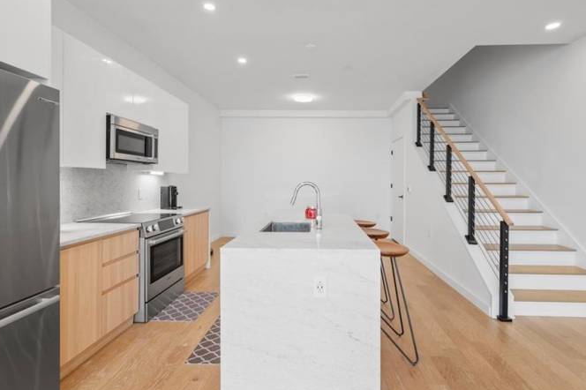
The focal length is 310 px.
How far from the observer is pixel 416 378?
202cm

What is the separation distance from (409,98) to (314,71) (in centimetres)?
190

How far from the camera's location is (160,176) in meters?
4.34

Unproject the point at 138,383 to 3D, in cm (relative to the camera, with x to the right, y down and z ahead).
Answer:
(-95, 116, 205)

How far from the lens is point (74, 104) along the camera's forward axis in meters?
2.37

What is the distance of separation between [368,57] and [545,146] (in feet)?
7.98

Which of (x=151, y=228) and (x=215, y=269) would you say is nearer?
(x=151, y=228)

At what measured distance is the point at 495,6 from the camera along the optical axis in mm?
2505

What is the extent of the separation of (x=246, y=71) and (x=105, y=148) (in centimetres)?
225

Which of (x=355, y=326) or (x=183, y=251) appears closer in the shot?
(x=355, y=326)

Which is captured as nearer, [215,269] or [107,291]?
[107,291]

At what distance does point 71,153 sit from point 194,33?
5.44ft

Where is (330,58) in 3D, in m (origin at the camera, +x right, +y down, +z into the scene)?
(0.46, -1.67, 3.72)

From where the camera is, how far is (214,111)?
21.1ft

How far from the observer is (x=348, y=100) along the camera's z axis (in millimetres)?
5723

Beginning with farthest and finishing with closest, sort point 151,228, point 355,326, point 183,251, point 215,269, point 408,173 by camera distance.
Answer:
1. point 408,173
2. point 215,269
3. point 183,251
4. point 151,228
5. point 355,326

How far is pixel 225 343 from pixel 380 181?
5.51 m

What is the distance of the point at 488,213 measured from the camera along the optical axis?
152 inches

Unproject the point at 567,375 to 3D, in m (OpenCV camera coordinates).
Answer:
(1.80, 1.18, 2.01)

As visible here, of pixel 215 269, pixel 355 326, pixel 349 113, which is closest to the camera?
pixel 355 326

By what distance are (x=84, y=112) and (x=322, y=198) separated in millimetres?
4941

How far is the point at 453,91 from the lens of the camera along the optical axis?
241 inches

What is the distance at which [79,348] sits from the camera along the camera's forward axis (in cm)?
213
